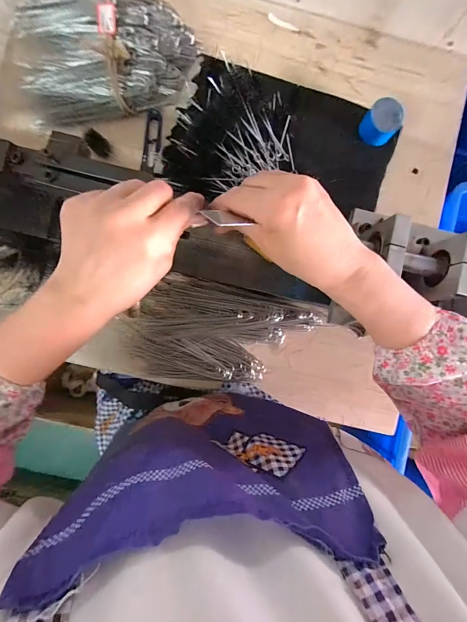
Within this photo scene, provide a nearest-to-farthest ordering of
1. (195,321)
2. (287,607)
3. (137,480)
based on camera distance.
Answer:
1. (287,607)
2. (137,480)
3. (195,321)

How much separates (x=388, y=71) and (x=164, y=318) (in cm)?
51.0

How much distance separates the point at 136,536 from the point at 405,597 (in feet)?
0.482

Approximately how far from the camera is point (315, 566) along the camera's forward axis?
16.5 cm

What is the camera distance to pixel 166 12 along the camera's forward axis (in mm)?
415

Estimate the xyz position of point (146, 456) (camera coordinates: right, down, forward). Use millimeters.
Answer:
(-64, 107, 222)

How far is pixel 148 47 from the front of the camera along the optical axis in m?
0.407

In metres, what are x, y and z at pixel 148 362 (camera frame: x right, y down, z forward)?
(-0.119, 0.073, 0.424)

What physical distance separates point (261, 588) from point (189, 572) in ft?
0.123

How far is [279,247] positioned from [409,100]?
441 millimetres

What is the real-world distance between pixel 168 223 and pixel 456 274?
10.34 inches

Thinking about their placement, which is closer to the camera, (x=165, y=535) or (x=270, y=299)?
(x=165, y=535)

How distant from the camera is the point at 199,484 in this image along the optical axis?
0.626 feet

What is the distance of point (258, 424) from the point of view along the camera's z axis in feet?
0.987

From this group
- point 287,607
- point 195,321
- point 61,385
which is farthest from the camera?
point 61,385

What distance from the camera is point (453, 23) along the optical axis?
1.422 feet

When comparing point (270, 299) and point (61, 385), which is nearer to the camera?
point (270, 299)

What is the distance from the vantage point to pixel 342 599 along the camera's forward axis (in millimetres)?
154

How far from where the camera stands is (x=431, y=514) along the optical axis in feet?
0.740

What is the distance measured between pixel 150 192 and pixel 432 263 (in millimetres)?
278

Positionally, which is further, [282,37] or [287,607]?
[282,37]

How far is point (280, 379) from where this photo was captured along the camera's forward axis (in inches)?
17.53

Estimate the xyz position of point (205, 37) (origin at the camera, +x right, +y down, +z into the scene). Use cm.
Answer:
(-4.0, -39.4, 43.4)
